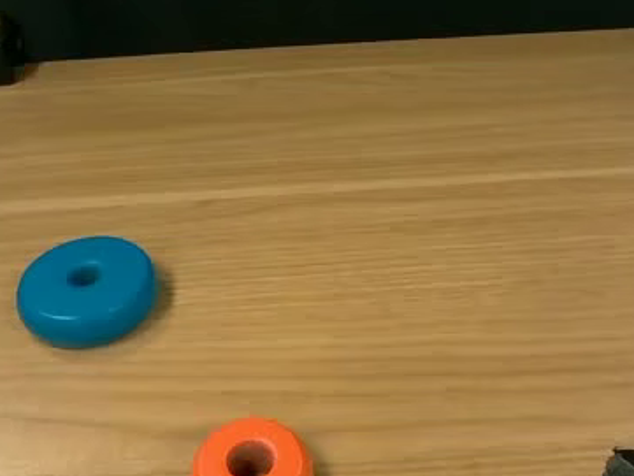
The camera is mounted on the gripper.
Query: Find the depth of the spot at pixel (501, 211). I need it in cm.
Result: I'd estimate 39.7cm.
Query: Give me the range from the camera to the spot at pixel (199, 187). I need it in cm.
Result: I'd say 42.1cm.
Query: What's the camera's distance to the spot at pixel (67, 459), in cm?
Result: Around 26.3cm.
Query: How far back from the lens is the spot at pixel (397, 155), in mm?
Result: Depth: 449mm.
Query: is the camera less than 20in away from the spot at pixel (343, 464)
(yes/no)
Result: yes
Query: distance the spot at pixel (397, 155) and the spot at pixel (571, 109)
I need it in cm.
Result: Close to 14.0cm.
